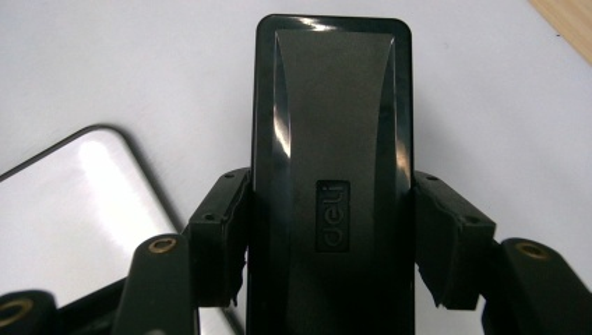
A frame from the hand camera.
- Hey, which is nearer the camera, the black eraser located at column 333, row 173 or the spot at column 589, row 224?
- The black eraser located at column 333, row 173.
- Tell me if the spot at column 401, row 310 is farther away than the spot at column 231, row 140.
- No.
- Estimate the camera's range to the spot at column 430, row 23.
- About 0.184 m.
